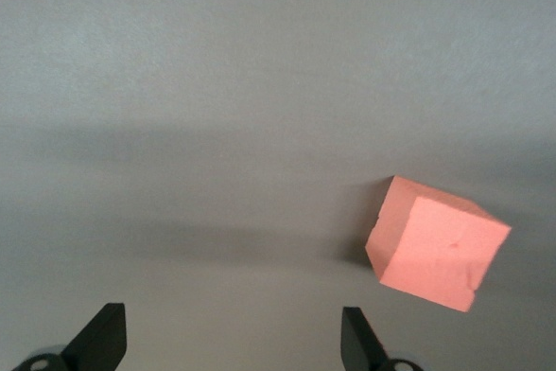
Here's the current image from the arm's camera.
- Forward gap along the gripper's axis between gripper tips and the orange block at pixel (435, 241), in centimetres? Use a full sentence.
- The approach depth from the fingertips to the orange block at pixel (435, 241) is about 6.3 centimetres.
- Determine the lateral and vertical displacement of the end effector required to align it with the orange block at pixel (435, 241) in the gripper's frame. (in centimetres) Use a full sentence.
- To line the gripper up with the orange block at pixel (435, 241) in its own frame, it should move 12.0 centimetres to the right and 2.4 centimetres up.
